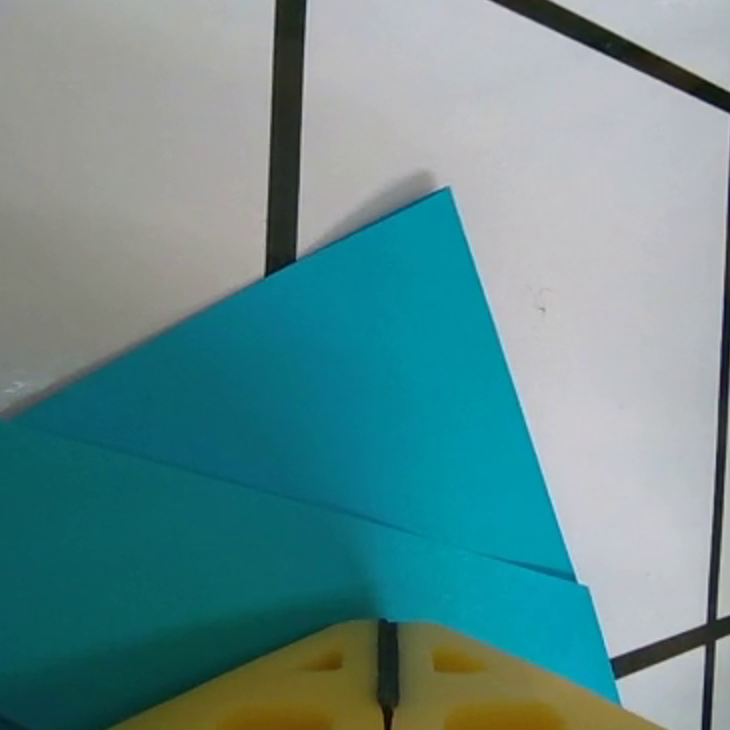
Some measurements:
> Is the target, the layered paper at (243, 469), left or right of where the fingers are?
Left
